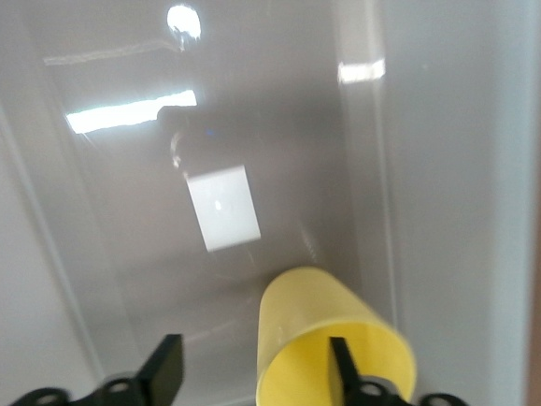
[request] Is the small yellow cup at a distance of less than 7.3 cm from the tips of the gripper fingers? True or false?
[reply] True.
